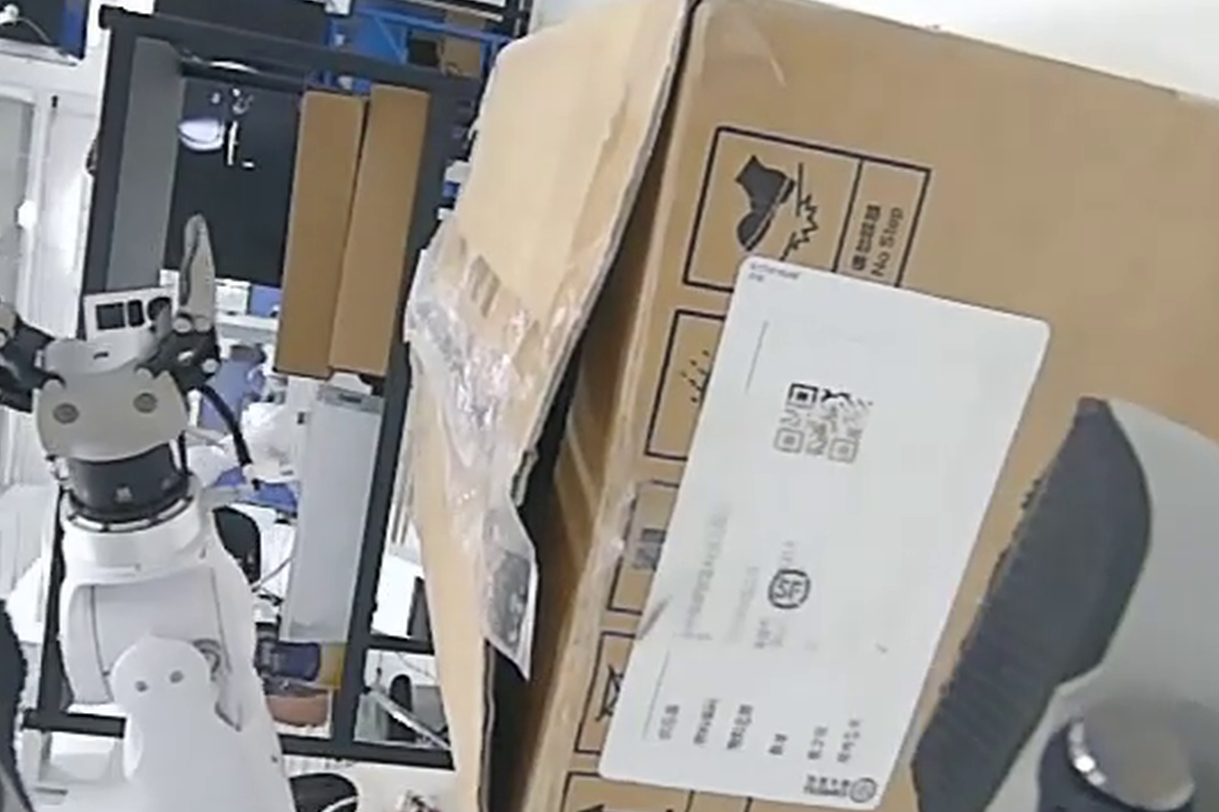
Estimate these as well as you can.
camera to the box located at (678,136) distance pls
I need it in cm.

It's roughly 22.2 centimeters from the lens.

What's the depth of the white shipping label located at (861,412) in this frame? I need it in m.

Around 0.242 meters.

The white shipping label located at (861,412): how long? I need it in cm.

It's about 12.6 centimeters long.

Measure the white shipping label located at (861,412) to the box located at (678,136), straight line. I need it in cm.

Looks like 7.3 centimeters.

